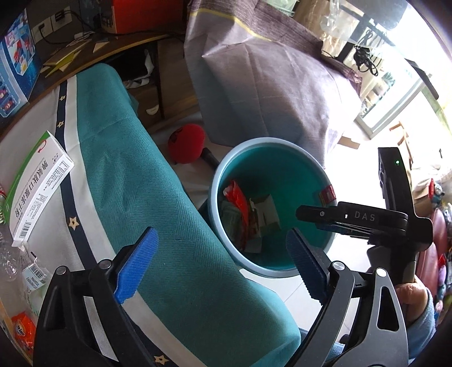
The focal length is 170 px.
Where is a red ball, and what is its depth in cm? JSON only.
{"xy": [186, 144], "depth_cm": 62.6}
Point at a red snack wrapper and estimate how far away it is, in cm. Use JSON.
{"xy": [239, 200], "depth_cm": 33.6}
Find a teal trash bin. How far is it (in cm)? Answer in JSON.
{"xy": [294, 176], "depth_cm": 34.6}
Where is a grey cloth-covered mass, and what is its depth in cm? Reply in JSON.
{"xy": [268, 73], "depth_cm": 31.5}
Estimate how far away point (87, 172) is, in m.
0.165
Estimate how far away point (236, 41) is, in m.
0.334
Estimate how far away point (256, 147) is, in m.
0.294
